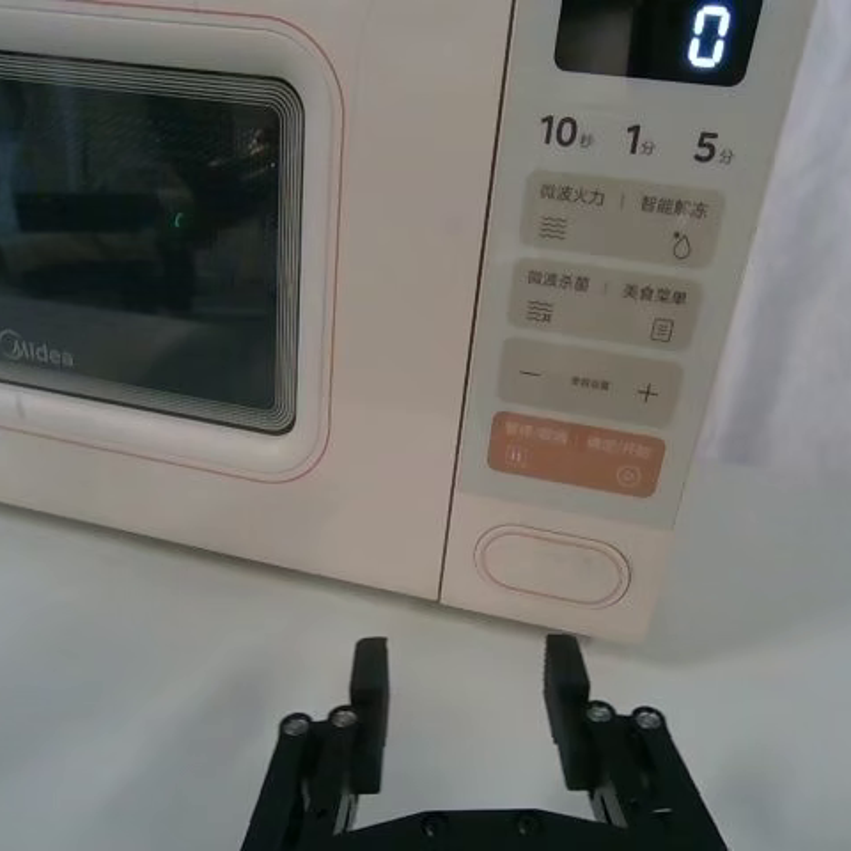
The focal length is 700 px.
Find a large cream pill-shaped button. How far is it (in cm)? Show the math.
Pixel: (534, 562)
Edge pixels: (478, 550), (628, 583)
Apparent span = sqrt((628 - 478)**2 + (583 - 550)**2) = 154 px
True span ~ 5.7 cm
Depth = focal length * true span / apparent span = 700 * 5.7 / 154 = 25.9 cm
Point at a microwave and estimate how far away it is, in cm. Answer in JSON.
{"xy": [350, 291], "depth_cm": 24.0}
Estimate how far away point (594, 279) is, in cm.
22.0
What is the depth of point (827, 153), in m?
0.460
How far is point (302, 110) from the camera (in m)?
0.223
